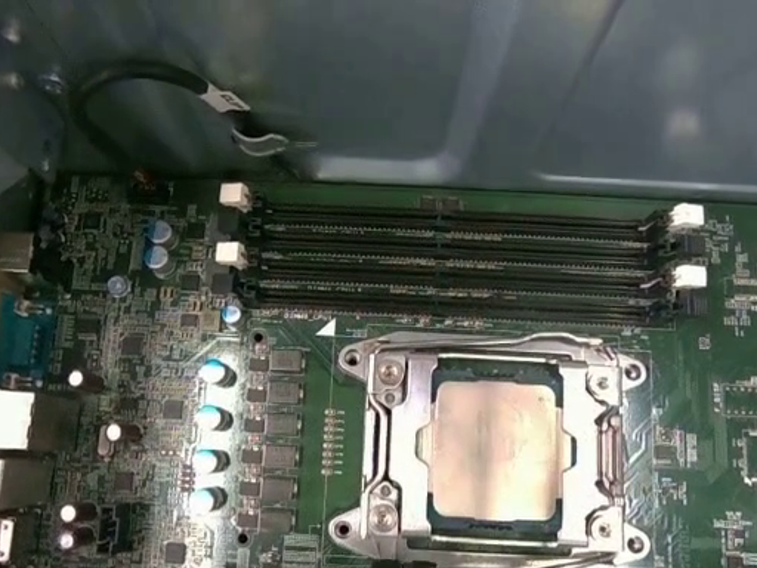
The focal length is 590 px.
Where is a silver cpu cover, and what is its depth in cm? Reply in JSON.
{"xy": [494, 466], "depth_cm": 18.4}
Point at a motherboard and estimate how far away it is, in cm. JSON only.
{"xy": [252, 348], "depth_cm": 19.8}
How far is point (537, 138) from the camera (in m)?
0.177
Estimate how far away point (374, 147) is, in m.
0.194
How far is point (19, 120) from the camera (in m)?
0.152
